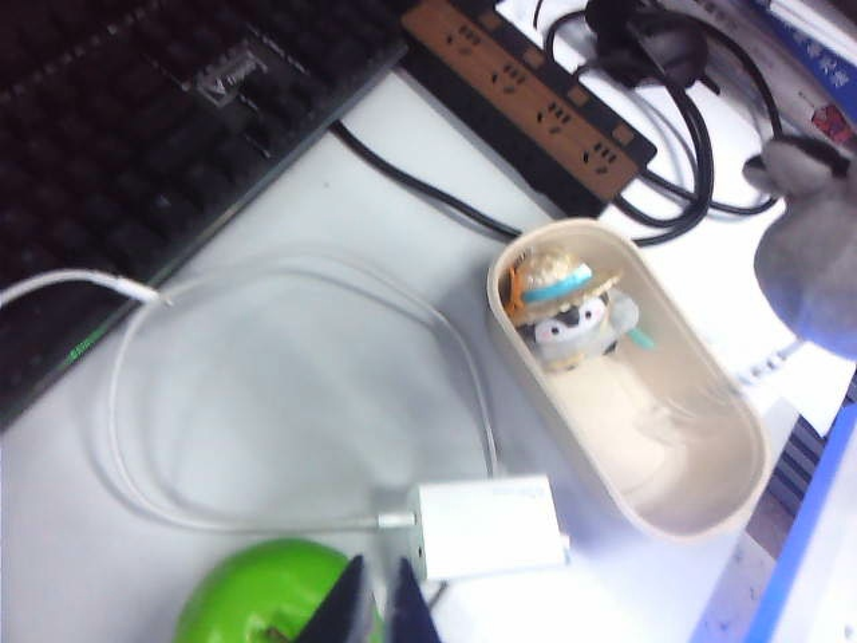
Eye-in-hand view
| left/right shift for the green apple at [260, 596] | 5 cm left |
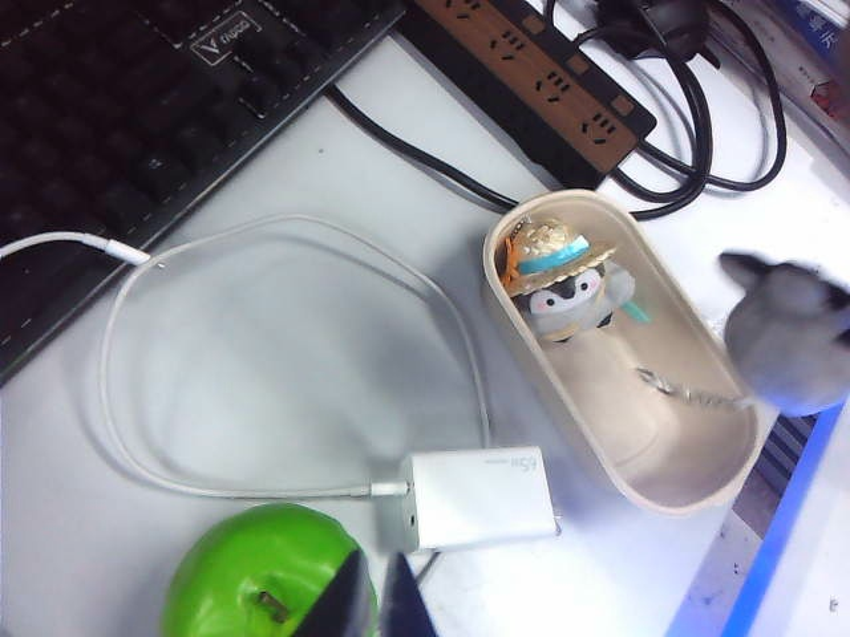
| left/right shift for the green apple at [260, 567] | 5 cm left |
